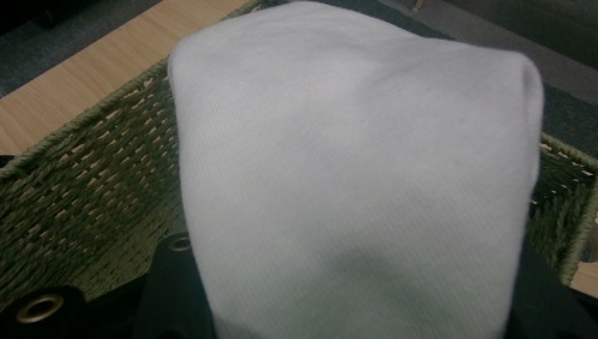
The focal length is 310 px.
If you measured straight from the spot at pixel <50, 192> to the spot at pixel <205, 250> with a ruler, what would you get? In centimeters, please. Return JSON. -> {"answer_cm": 18.2}
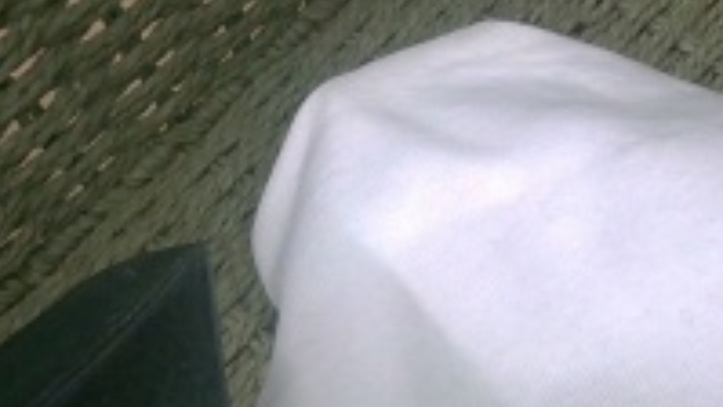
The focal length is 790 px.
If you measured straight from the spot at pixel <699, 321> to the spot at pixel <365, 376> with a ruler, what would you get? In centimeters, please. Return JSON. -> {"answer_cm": 4.3}
